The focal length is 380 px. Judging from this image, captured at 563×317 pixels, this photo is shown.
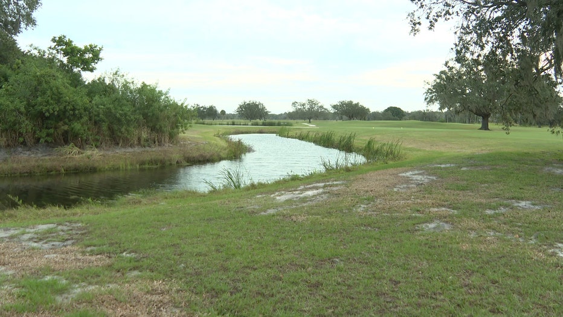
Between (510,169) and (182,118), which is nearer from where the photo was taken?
(510,169)

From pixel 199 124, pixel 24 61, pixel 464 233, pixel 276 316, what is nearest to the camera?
pixel 276 316

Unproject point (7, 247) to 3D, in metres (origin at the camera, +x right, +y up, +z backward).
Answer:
(-4.65, -1.50, -6.45)

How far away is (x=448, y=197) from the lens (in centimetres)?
960

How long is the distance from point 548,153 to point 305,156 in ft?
57.7

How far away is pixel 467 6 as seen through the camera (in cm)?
1480

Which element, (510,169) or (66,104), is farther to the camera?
(66,104)

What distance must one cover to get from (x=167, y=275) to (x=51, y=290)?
1.34 metres

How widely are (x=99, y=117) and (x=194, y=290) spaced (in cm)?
2631

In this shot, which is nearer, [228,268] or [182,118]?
[228,268]

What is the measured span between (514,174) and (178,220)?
10.8 m

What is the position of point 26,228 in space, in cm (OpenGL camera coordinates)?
(-547, -151, -816)

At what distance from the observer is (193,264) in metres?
5.52

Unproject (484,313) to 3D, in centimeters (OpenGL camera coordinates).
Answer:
(216, -165, -405)

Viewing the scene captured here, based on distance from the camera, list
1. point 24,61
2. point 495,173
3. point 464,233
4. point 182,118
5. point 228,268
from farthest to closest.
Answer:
point 182,118 > point 24,61 > point 495,173 > point 464,233 > point 228,268

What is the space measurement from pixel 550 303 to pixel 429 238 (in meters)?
2.35

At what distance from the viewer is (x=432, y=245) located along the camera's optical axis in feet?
20.2

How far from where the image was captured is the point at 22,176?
2131 cm

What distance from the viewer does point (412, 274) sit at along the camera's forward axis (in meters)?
5.08

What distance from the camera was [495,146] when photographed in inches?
1082

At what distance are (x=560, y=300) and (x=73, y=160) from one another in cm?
2625

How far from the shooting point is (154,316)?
3.96 metres

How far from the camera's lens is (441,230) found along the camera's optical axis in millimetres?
7000
